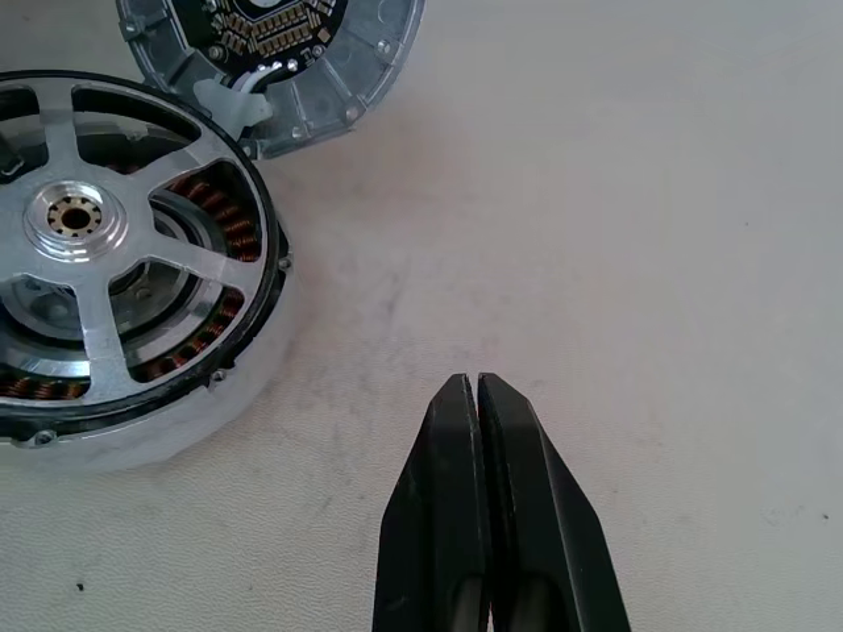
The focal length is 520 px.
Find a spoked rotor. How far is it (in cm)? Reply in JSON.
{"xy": [119, 250], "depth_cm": 11.0}
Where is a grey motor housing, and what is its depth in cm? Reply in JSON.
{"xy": [199, 408], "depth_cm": 11.4}
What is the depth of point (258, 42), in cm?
12.9
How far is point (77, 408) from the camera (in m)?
0.099
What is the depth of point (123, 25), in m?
0.133
